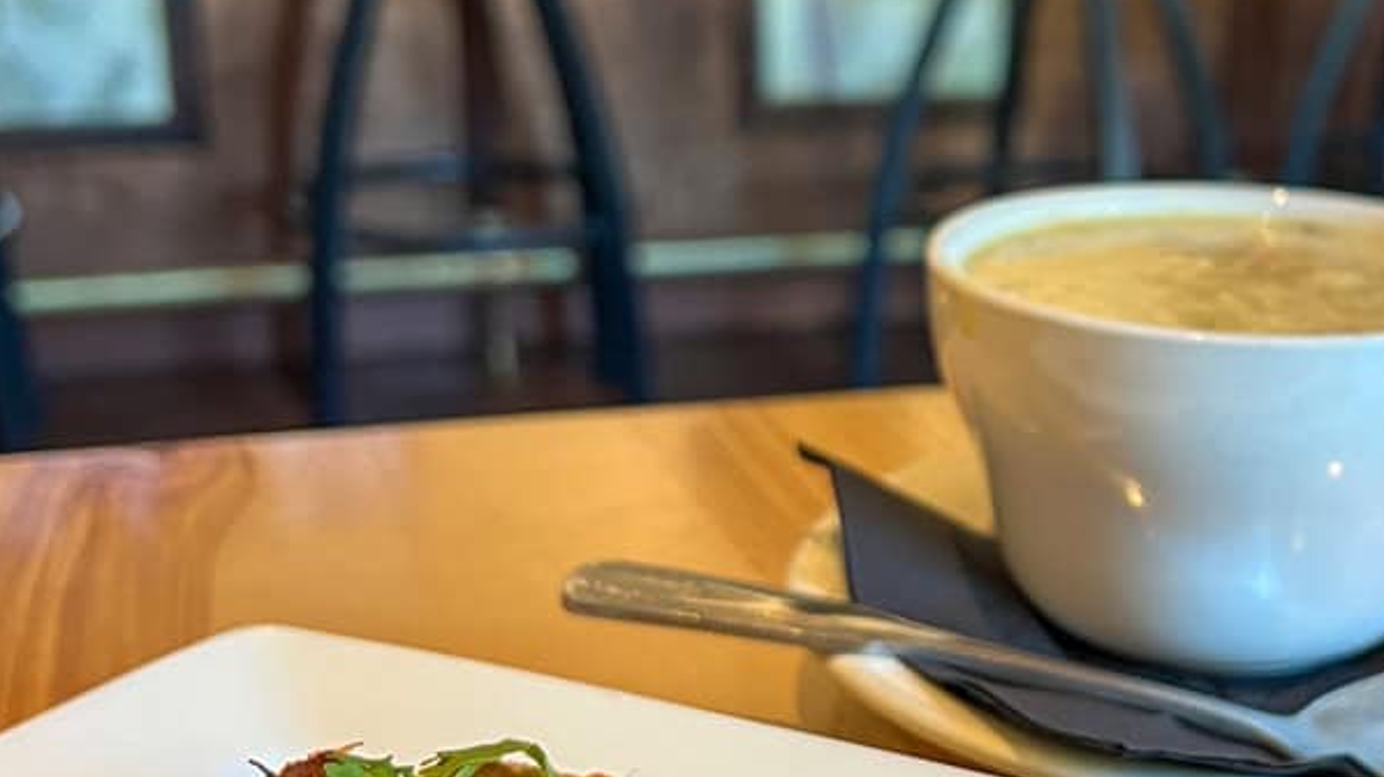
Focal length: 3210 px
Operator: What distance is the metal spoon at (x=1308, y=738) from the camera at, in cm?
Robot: 46.4 cm
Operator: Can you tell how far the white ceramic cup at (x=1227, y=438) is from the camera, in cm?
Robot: 48.6 cm
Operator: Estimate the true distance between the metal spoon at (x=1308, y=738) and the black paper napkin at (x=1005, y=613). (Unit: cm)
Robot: 7.3 cm
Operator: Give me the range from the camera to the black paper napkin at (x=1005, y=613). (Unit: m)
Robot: 0.519 m
